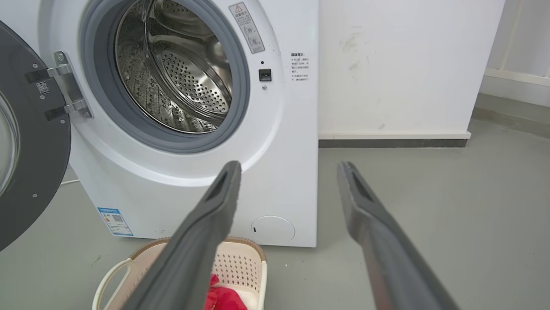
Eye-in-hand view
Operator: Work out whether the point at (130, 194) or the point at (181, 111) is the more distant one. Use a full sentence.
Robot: Measured from the camera, the farther of the point at (130, 194) and the point at (181, 111) is the point at (181, 111).
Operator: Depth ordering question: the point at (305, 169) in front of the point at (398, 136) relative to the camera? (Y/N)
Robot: Y
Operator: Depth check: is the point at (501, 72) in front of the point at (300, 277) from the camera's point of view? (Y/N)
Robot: N
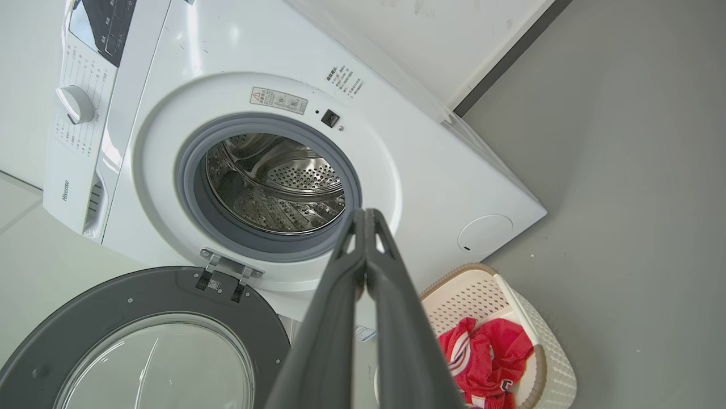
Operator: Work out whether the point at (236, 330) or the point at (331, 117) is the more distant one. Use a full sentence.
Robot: Measured from the camera, the farther of the point at (236, 330) and the point at (331, 117) is the point at (236, 330).
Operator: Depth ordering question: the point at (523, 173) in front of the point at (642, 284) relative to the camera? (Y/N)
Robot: N
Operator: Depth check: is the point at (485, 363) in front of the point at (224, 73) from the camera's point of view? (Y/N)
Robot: N
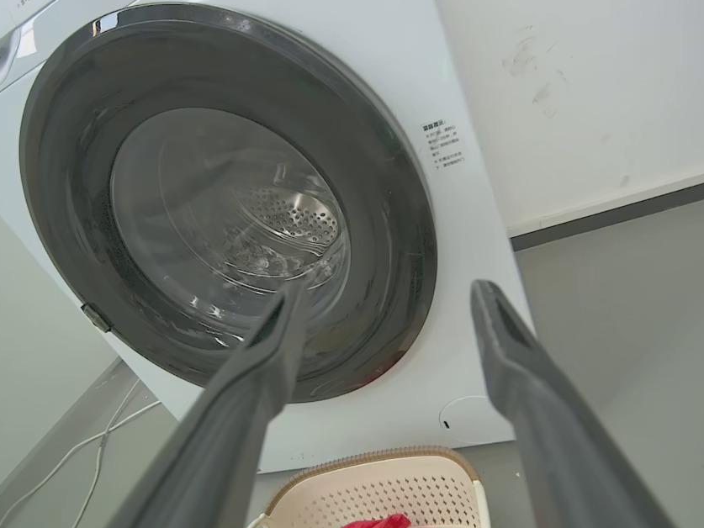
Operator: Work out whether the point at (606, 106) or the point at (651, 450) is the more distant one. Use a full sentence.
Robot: Measured from the camera, the farther of the point at (606, 106) and the point at (651, 450) is the point at (606, 106).
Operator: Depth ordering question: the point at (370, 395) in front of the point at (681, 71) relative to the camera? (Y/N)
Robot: Y
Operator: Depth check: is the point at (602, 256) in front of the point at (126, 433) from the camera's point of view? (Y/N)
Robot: Y
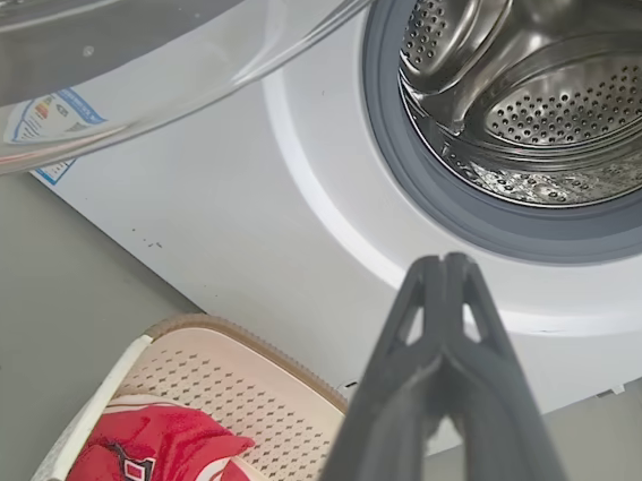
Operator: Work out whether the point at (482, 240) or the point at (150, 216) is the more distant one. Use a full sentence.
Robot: Measured from the camera, the farther of the point at (482, 240) and the point at (150, 216) is the point at (150, 216).
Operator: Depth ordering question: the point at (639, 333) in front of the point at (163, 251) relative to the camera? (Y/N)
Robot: Y
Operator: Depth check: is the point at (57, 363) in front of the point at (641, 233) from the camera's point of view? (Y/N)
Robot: N
